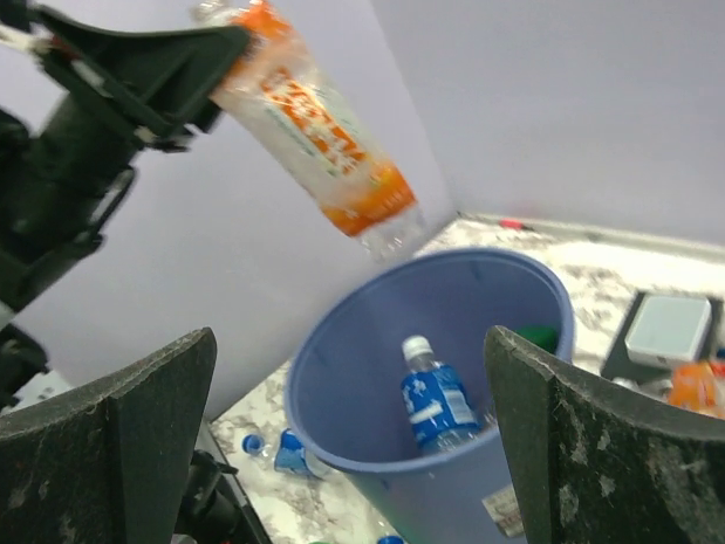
Tell me: the surface at (x=209, y=231) or the surface at (x=316, y=174), which is nearer the camera?
Answer:
the surface at (x=316, y=174)
Tell me if the surface at (x=575, y=494) is nearer to the camera than 3.7 centimeters. Return a boolean.
Answer:
false
How far into the scene is the surface at (x=24, y=504), counting from the camera?
Answer:
6.6 centimeters
delta depth the surface at (x=652, y=61) vs the surface at (x=211, y=121)?
Answer:
26.2 centimeters
Quick sanity check: the surface at (x=440, y=410) more than 100 centimeters out from the camera? Return a boolean.
Answer:
false
